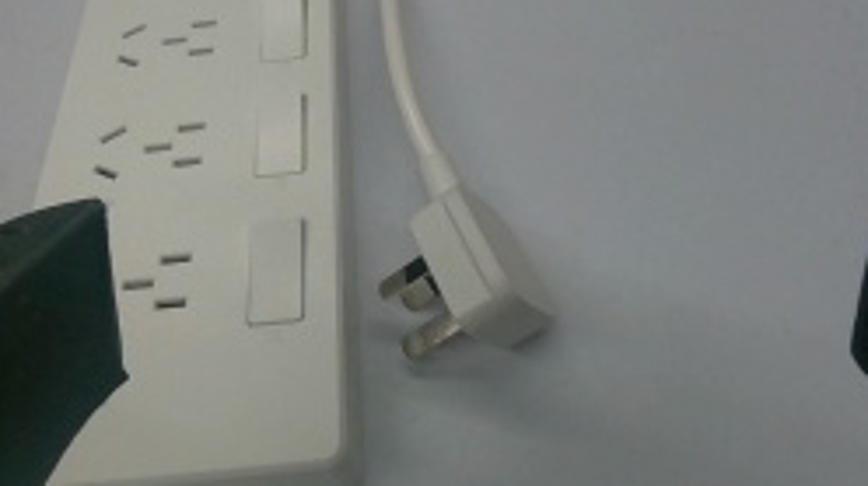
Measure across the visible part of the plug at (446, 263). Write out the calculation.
Actual size ≈ 3.4 cm
Opposite edges: (421, 214), (484, 339)
Apparent size = √((484 - 421)² + (339 - 214)²) = 140 px
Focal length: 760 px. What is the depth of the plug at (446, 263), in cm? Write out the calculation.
Depth = focal length × actual size / apparent size = 760 × 3.4 / 140 = 18.5 cm
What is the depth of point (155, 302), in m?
0.189
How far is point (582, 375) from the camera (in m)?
0.194
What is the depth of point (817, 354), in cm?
19.3
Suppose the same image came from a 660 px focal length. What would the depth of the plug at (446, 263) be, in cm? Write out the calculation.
Depth = focal length × actual size / apparent size = 660 × 3.4 / 140 = 16.0 cm
